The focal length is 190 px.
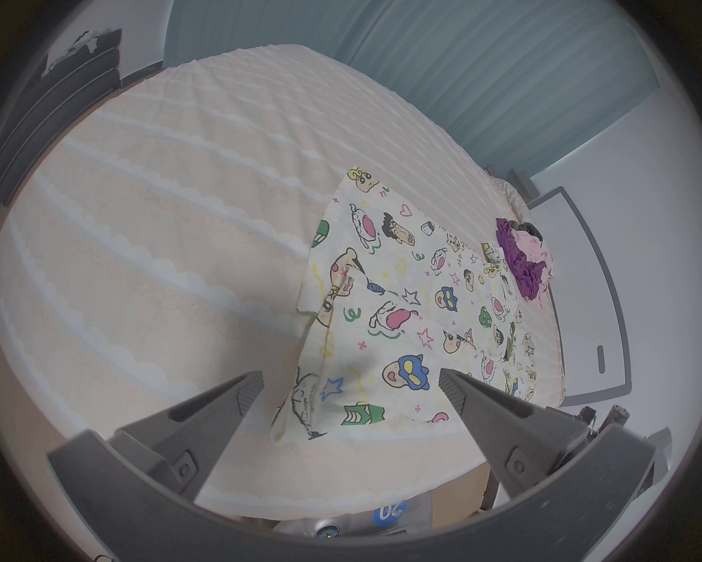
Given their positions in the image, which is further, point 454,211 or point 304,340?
point 454,211

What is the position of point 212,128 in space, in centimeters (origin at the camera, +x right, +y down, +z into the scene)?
(-18.8, -20.9, 17.8)

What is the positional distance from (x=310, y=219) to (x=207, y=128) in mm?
206

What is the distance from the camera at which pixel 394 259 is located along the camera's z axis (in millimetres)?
241

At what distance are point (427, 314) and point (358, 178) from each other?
21.8 cm

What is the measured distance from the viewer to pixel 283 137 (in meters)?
0.230

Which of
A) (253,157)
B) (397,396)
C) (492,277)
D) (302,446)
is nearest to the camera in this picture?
(302,446)

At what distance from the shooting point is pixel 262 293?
0.495 ft

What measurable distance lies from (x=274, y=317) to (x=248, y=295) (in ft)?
0.094

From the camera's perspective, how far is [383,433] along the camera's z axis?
153mm

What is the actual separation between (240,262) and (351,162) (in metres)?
0.239

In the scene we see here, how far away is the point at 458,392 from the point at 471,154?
1.833 m

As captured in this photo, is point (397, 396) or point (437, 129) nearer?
point (397, 396)

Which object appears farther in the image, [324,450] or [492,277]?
[492,277]

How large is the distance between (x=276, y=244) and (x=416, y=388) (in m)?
0.203

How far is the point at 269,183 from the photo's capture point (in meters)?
0.193

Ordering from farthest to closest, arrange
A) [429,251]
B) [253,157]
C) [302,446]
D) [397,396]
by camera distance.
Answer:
[429,251]
[253,157]
[397,396]
[302,446]

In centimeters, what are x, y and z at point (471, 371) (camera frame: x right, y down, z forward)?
(17.6, 13.1, 23.1)

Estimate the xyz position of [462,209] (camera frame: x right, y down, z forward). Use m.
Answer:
(0.305, -0.197, 0.453)

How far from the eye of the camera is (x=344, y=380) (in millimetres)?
149

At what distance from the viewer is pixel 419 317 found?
213mm

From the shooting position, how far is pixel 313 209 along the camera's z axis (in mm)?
209

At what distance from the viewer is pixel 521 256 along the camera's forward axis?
537mm
